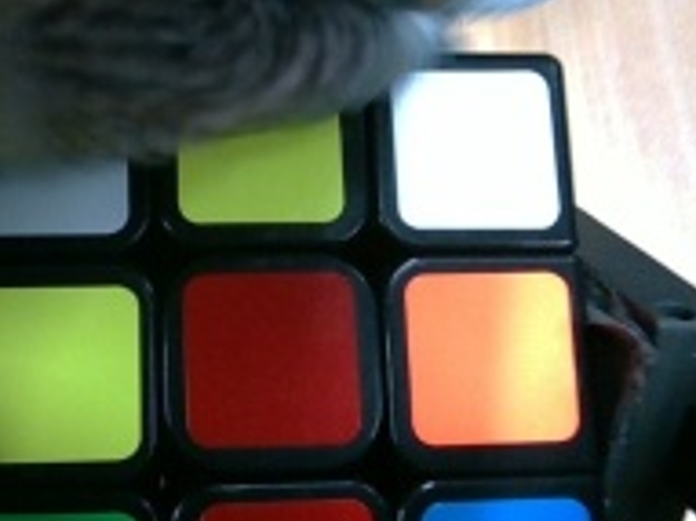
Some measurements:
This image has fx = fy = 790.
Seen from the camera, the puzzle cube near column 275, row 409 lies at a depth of 0.078 metres.
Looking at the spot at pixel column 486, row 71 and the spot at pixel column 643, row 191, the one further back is the spot at pixel column 643, row 191.
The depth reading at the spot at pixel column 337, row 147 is 0.084 metres.
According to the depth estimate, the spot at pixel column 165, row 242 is 0.079 metres from the camera.
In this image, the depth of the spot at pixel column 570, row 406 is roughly 0.085 metres.
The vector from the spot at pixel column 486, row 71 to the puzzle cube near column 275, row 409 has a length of 0.044 metres.
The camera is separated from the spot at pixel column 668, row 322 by 0.083 metres.
